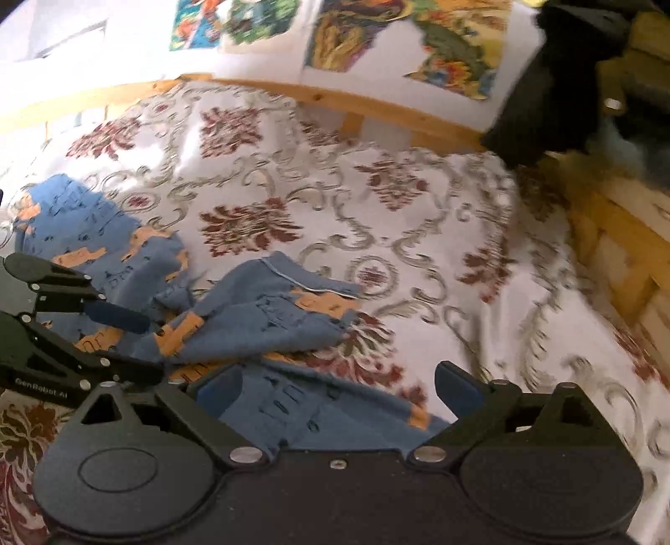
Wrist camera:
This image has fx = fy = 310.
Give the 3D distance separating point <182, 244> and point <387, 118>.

My estimate is 25.2 inches.

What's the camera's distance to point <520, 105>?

That's 17.2 inches.

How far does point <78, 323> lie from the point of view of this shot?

Roughly 8.9 inches.

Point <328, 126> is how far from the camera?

Approximately 30.8 inches.

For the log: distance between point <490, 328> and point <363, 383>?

About 5.8 inches apart.

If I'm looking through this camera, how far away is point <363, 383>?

It's 10.1 inches away.

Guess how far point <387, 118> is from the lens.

I'd estimate 29.0 inches.

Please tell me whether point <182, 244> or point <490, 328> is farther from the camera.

I'd go with point <182, 244>.

